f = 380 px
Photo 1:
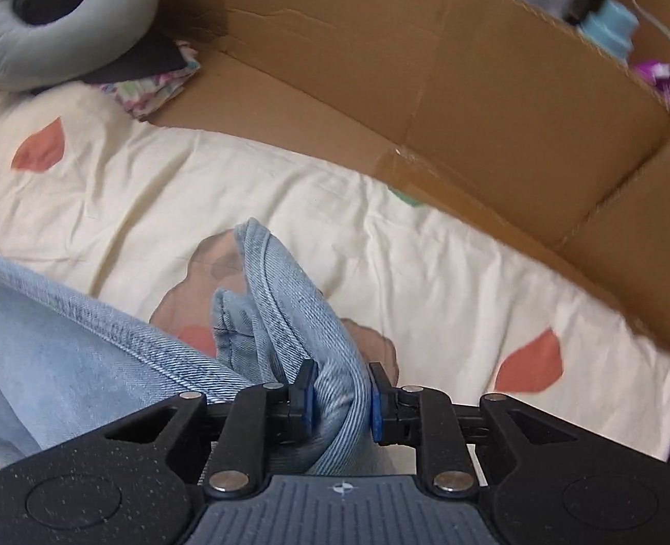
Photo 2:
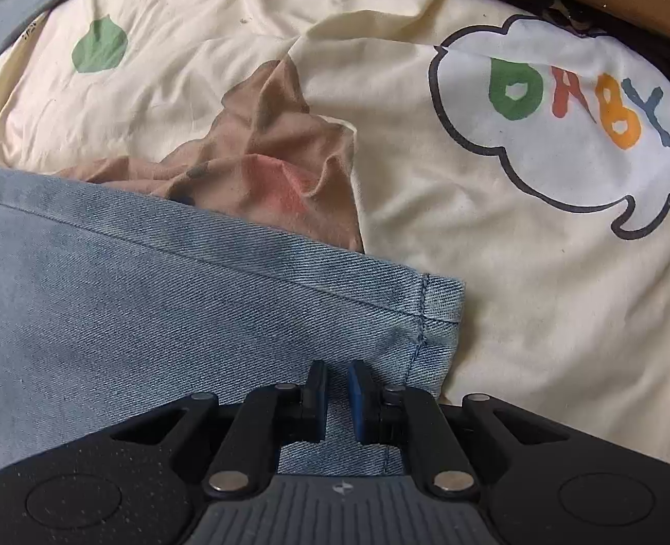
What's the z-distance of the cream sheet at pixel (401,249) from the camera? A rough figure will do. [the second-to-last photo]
14 inches.
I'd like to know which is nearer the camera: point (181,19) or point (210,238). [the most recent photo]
Point (210,238).
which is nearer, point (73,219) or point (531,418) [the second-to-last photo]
Point (531,418).
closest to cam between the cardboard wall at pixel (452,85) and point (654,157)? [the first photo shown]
Point (654,157).
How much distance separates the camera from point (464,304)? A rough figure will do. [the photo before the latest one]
13 inches.
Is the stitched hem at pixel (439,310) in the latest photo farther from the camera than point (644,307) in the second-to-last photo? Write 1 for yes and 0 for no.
0
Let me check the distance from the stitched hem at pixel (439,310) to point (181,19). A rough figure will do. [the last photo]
9 inches.
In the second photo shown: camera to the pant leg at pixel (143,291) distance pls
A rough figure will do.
6 inches.
